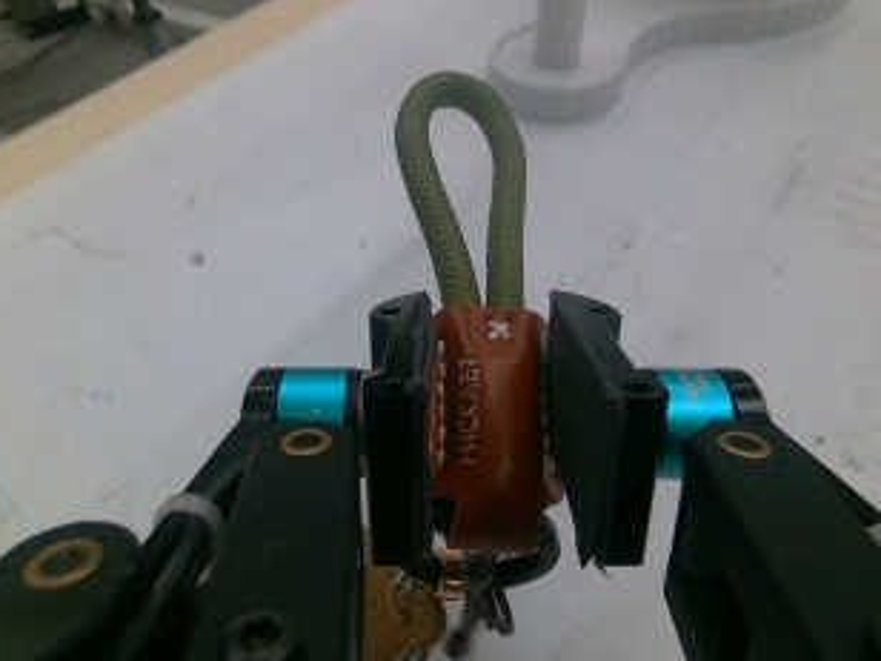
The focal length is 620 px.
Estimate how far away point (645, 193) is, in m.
0.229
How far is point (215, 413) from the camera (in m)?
0.181
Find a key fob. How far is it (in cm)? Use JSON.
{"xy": [487, 427], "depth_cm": 9.6}
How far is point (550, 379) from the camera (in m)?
0.102
